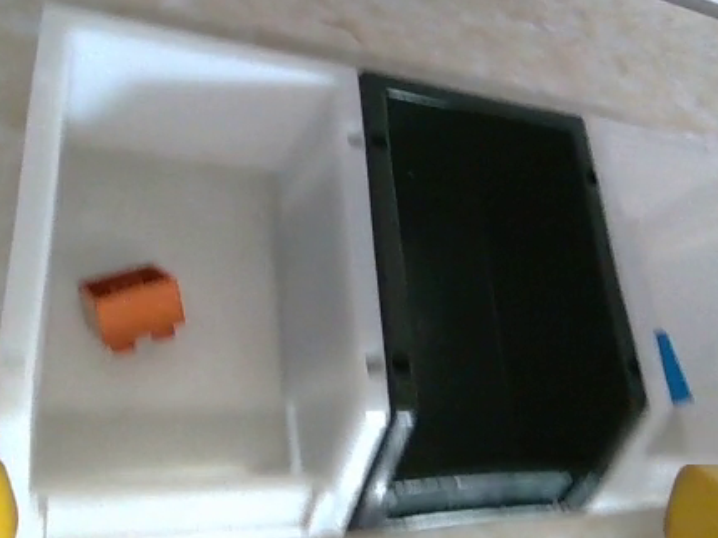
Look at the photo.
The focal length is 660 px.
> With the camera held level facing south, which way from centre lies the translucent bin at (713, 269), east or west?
west
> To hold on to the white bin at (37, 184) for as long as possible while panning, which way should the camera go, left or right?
left
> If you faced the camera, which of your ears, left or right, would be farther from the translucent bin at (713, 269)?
right
